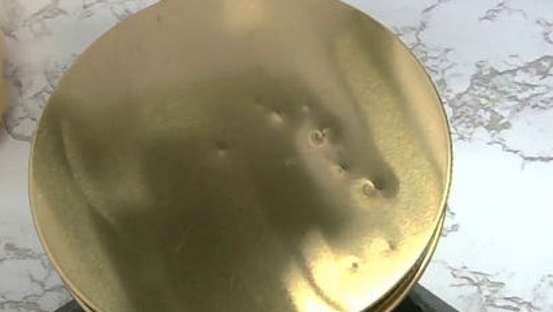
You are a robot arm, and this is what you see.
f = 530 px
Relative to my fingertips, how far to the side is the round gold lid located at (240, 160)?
0.1 inches left

